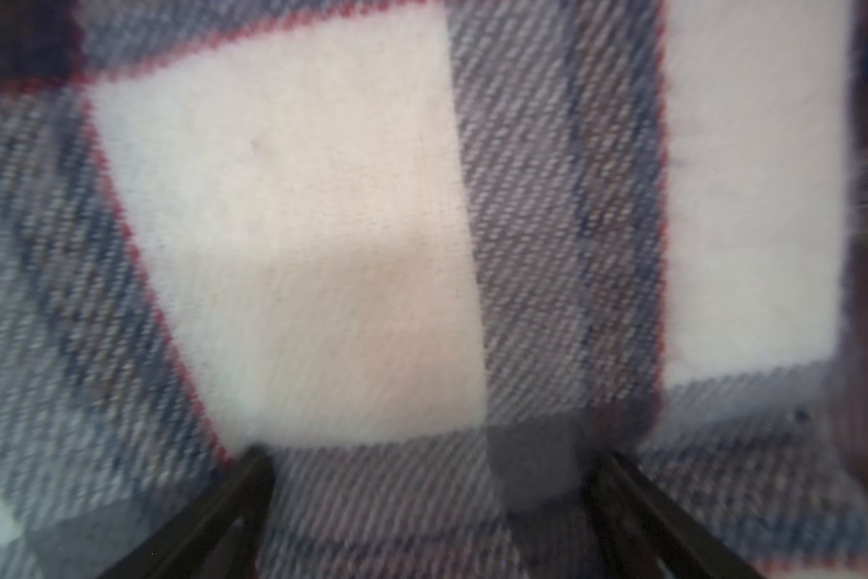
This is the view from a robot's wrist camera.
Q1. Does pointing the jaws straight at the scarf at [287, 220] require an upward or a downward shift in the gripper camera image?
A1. up

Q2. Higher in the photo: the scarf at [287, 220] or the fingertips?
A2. the scarf at [287, 220]

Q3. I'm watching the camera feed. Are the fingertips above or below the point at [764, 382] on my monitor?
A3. below

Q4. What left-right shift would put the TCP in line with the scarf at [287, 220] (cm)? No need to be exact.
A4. 3 centimeters to the left

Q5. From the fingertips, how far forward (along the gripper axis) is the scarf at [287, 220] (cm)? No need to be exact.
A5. about 1 centimeter

